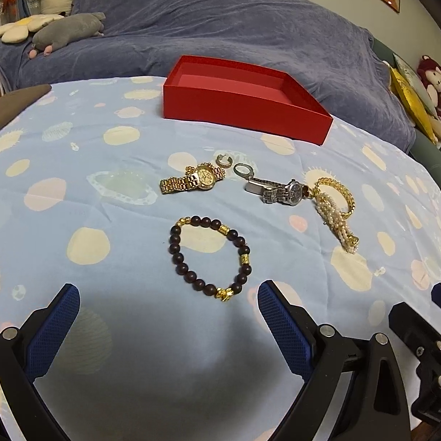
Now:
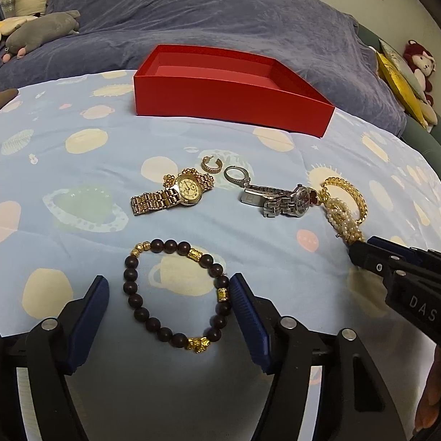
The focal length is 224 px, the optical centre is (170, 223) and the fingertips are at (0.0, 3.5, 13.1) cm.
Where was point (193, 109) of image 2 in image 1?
[212, 116]
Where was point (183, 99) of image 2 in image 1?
[203, 107]
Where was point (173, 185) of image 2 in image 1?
[193, 173]
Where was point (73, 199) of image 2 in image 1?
[112, 179]
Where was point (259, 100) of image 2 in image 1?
[268, 111]
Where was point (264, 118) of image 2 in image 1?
[271, 126]
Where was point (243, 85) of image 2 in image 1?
[255, 98]
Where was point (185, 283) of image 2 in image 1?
[200, 243]
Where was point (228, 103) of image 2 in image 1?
[240, 113]
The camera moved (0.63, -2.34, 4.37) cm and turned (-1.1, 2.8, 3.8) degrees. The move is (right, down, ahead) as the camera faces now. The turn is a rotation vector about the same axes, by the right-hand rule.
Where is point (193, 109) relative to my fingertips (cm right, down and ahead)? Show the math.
Same point in image 1: (212, 116)
Lens distortion: too large to triangulate
Depth ≈ 22.4 cm
Right of the camera ≈ 2.5 cm
Down from the camera ≈ -12.7 cm
Offset = (right, down, depth) - fingertips = (2.5, -12.7, 22.4) - (0.0, 3.5, 13.1) = (2.5, -16.2, 9.3) cm
Between the fingers? no
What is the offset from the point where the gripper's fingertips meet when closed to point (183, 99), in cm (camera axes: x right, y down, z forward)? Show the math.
Same point in image 1: (203, 107)
Lens distortion: too large to triangulate
Depth ≈ 21.5 cm
Right of the camera ≈ 1.4 cm
Down from the camera ≈ -13.4 cm
Offset = (right, down, depth) - fingertips = (1.4, -13.4, 21.5) - (0.0, 3.5, 13.1) = (1.4, -16.9, 8.4) cm
Between the fingers? no
